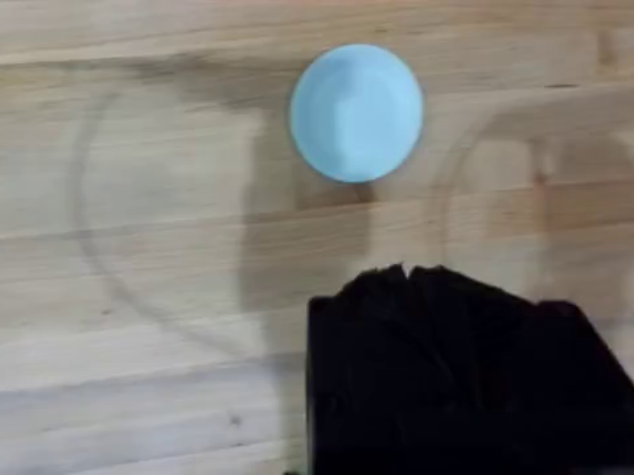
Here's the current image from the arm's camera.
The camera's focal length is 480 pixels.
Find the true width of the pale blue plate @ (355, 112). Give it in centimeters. Somewhere near 11.7 cm.
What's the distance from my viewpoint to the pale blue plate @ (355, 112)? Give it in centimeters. 41.7 cm.
